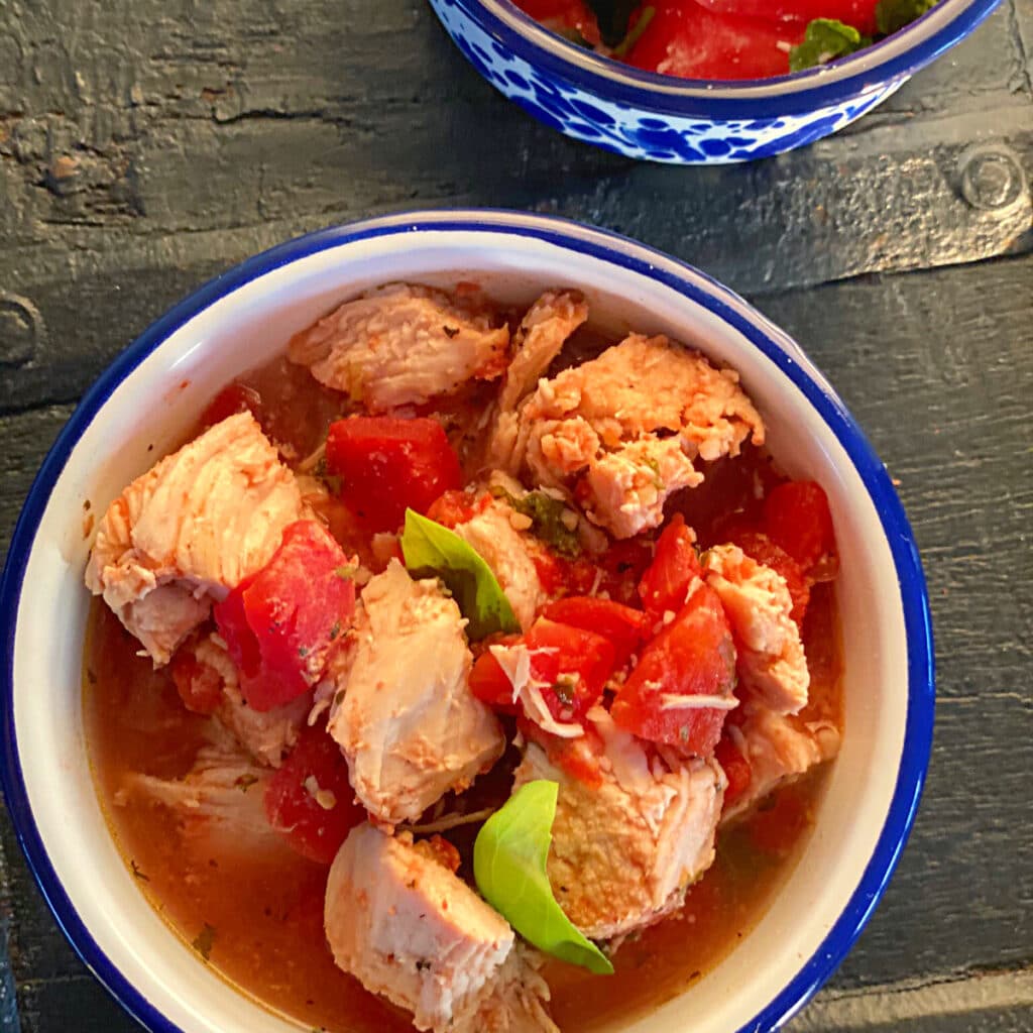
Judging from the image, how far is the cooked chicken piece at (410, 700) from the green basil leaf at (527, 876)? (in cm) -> 3.2
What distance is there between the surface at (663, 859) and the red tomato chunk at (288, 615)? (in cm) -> 6.9
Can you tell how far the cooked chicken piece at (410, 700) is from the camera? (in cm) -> 27.4
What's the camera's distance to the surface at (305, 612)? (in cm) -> 27.5
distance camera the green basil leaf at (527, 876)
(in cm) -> 26.8
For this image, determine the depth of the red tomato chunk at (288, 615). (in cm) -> 27.4
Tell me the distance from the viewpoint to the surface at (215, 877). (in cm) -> 29.9
